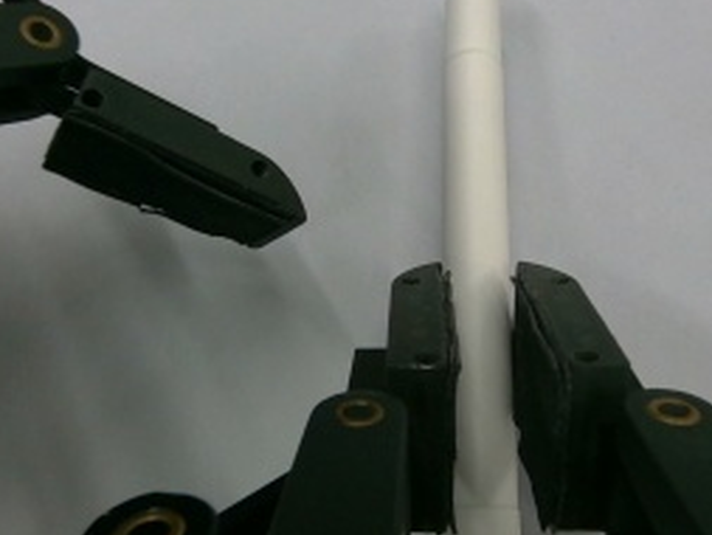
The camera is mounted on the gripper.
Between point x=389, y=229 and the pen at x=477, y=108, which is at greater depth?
Point x=389, y=229.
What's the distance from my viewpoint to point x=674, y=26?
14.4 cm.
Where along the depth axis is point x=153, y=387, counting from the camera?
13.8 cm.
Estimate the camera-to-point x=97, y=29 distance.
19.5 cm.
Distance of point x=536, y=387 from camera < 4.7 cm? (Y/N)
N.
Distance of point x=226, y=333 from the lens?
13.9 cm.
